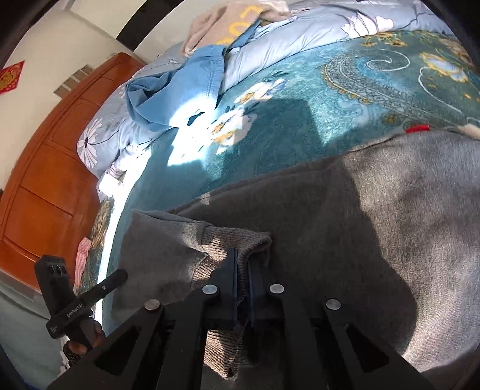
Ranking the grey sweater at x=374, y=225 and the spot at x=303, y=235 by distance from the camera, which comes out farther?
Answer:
the spot at x=303, y=235
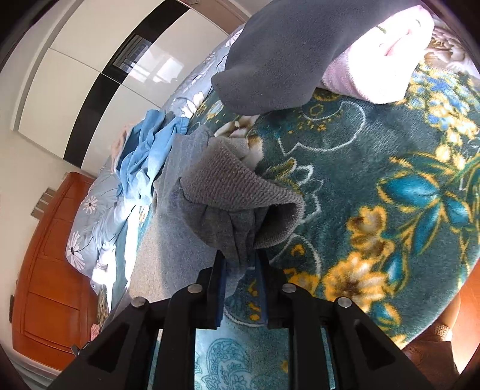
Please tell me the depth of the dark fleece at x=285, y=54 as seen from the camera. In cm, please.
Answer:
~8.8 cm
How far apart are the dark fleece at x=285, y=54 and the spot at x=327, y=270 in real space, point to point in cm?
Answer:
~14.6 cm
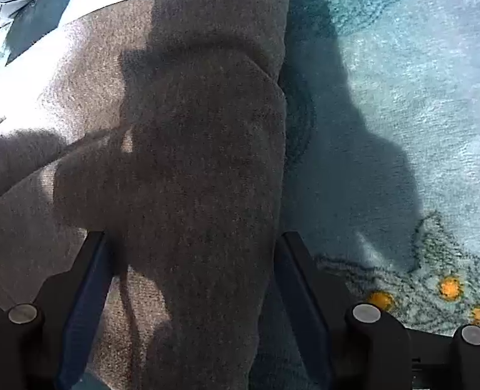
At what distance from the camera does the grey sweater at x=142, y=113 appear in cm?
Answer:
~14.3 cm
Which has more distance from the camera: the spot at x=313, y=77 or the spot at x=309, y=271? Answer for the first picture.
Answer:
the spot at x=313, y=77
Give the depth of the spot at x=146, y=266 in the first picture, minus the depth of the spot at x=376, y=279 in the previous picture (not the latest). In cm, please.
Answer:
9.7 cm
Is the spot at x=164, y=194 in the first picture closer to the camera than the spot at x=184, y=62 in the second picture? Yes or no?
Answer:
yes
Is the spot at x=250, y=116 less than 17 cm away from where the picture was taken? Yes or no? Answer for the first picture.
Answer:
no
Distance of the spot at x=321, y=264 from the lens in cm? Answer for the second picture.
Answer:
~10.9 cm
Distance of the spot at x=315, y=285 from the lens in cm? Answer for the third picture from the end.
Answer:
~10.3 cm
